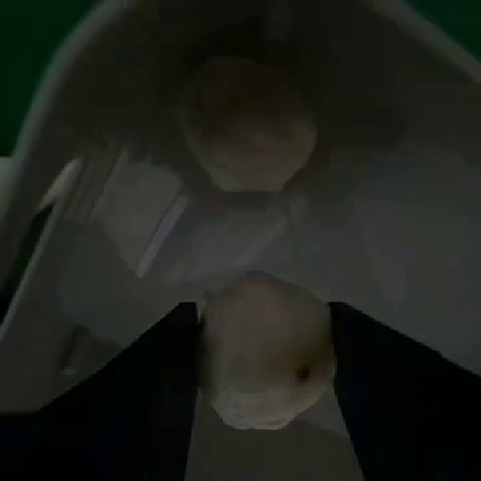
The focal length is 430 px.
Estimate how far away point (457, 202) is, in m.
0.16
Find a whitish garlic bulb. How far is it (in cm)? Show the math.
Position in the image: (255, 354)
Edge pixels: (268, 275), (268, 429)
Apparent size = 429 − 275 = 154 px
True size ≈ 3.5 cm
Distance = focal length × true size ÷ apparent size = 430 × 3.5 ÷ 154 = 9.8 cm
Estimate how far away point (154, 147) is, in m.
0.14
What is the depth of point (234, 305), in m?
0.10
